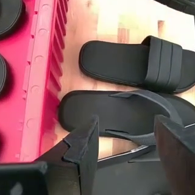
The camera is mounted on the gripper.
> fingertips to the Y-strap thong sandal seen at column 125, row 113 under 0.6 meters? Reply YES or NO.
YES
